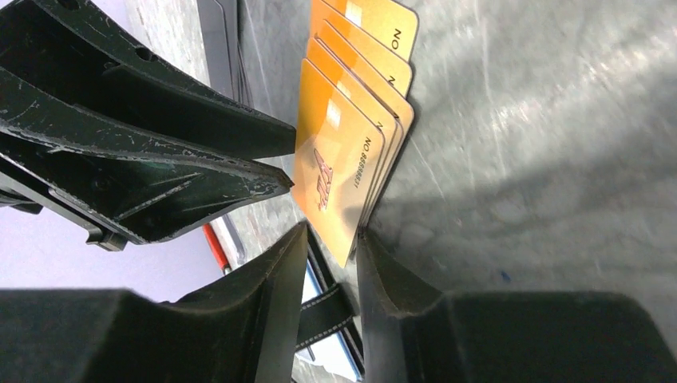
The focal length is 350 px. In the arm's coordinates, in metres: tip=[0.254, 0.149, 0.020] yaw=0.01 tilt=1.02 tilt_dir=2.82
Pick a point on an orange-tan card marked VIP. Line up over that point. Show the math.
Orange-tan card marked VIP: at (339, 139)
Spot straight below the gripper: (346, 226)
Offset right in the picture ≈ -0.006 m
Offset up in the picture ≈ 0.039 m
Picture right, in the arm's axes = (cos(yaw), sin(yaw)) = (cos(0.01), sin(0.01)) = (1.000, 0.010)
Picture up, in the arm's axes = (-sin(yaw), cos(yaw)) = (-0.010, 1.000)
Move = offset right · picture right + offset up · picture up = -0.006 · (1.000, 0.010) + 0.039 · (-0.010, 1.000) = (-0.006, 0.039) m
Target = tip + move = (0.254, 0.149) + (-0.006, 0.039) = (0.248, 0.188) m
Distance to move = √((-0.006)² + 0.039²) = 0.039 m
Lined up before moving (within 0.02 m)? 0.039 ≥ 0.02, so no
